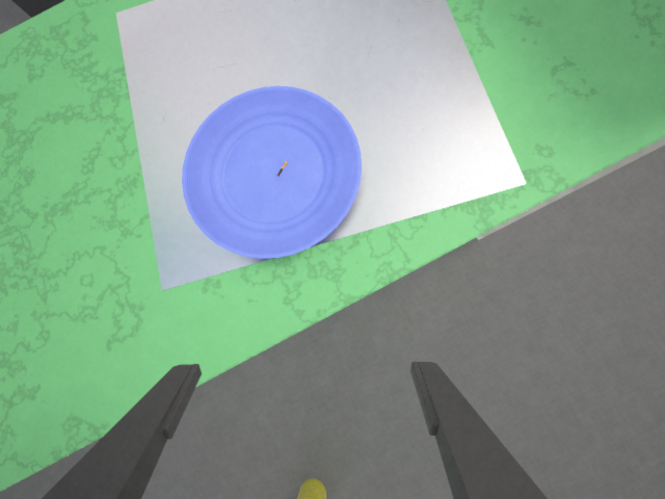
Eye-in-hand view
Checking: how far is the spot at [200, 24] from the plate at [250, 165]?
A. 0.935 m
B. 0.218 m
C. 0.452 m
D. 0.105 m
B.

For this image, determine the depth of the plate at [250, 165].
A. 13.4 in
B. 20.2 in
A.

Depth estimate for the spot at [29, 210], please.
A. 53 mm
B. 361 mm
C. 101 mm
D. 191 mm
B.

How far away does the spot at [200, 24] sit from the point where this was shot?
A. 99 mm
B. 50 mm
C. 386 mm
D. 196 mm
C.

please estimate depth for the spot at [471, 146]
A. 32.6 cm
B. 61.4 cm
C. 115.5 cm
A.

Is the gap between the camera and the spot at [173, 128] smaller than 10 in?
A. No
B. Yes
A.

